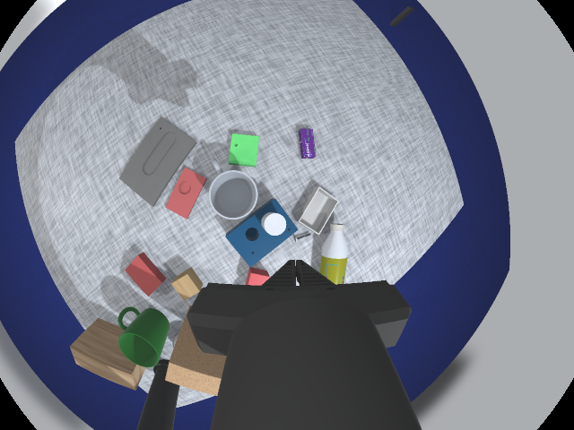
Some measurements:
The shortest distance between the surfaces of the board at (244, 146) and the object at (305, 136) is 9cm.
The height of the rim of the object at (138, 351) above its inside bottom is 11cm.
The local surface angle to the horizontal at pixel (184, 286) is 0°.
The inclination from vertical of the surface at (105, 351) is 0°.
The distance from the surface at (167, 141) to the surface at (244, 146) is 17cm.
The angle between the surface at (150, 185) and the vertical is 90°.
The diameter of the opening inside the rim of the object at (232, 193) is 7cm.
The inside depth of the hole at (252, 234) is 4cm.
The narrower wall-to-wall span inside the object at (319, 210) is 5cm.
